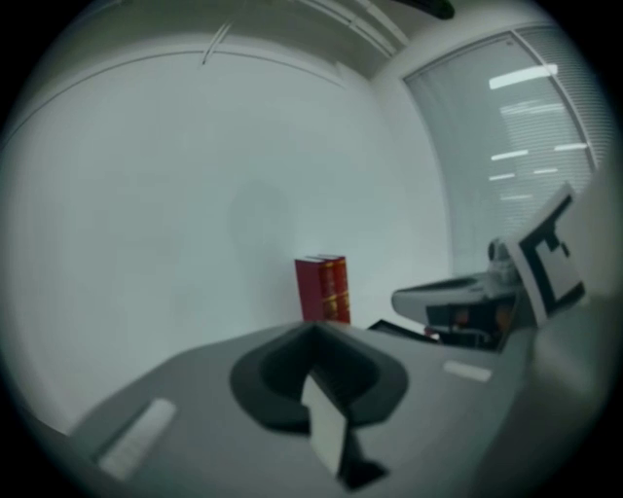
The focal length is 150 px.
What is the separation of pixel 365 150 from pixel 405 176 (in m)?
0.433

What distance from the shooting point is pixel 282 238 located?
50.7 cm

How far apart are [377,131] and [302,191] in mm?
841

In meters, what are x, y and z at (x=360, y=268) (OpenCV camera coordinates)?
(0.238, 0.097, 0.698)

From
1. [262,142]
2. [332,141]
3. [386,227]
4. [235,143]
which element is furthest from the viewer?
[386,227]

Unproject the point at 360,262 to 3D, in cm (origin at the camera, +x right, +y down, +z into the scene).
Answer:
(23.7, 6.3, 69.6)

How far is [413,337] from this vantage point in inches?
13.59

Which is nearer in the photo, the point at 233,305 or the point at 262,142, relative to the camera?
the point at 233,305

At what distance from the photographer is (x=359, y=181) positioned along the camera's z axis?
70.7cm

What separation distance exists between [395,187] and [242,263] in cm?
102.6

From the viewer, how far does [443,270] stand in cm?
79.7

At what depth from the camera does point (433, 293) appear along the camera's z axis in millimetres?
110

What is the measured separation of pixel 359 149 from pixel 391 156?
37.7cm

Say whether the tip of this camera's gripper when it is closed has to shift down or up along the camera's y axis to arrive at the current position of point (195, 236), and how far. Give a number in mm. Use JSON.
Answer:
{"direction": "up", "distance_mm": 90}

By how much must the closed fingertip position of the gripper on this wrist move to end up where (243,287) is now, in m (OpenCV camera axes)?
(-0.227, 0.070, 0.329)

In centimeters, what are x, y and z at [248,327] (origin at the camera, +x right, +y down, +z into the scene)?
(-21.4, 26.5, 44.0)

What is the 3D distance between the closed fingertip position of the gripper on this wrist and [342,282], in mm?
318

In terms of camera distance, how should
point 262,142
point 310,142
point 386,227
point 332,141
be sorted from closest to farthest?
point 262,142 → point 310,142 → point 332,141 → point 386,227

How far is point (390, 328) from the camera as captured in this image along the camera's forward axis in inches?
16.41

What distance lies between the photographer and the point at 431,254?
86.1cm

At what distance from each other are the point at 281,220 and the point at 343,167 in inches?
16.50

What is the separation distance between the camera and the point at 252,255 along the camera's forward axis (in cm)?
45.6

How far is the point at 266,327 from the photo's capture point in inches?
18.49

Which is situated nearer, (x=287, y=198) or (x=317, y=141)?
(x=287, y=198)

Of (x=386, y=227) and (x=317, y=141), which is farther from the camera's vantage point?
(x=386, y=227)

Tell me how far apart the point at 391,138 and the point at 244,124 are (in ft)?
3.616

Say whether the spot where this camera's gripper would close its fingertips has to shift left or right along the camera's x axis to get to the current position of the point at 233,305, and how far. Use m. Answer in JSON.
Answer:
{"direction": "left", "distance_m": 0.260}
